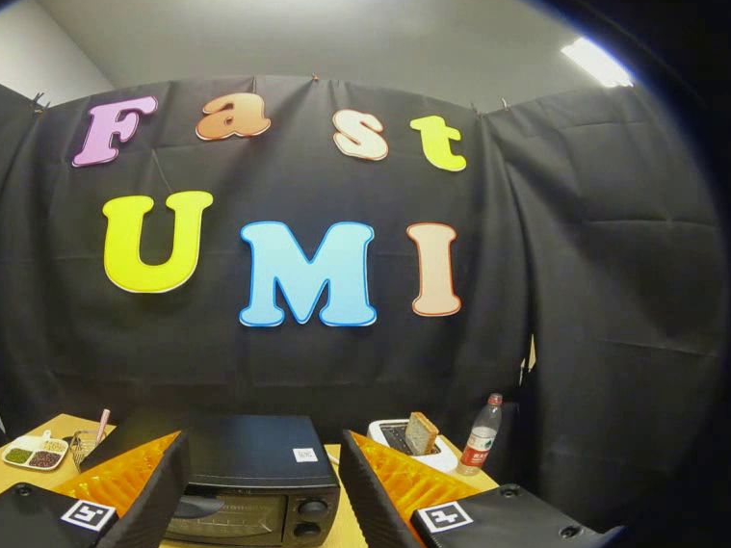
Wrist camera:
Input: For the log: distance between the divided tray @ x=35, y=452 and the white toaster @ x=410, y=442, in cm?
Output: 77.1
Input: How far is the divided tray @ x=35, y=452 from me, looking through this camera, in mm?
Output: 227
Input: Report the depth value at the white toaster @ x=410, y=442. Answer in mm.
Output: 468
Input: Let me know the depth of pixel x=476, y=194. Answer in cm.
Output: 99.4
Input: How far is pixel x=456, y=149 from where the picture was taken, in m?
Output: 1.021
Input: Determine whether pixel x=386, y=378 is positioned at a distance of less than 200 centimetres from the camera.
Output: Yes.
